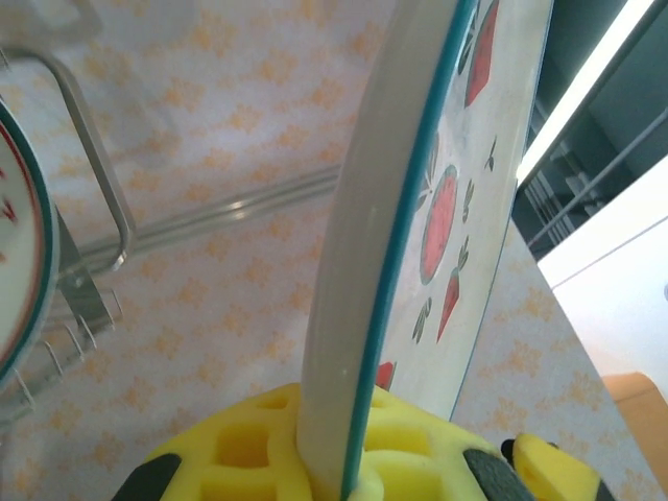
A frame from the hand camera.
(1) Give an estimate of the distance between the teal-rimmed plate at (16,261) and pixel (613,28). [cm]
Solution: 232.4
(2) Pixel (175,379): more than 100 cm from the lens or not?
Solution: No.
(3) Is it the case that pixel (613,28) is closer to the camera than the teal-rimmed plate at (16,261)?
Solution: No.
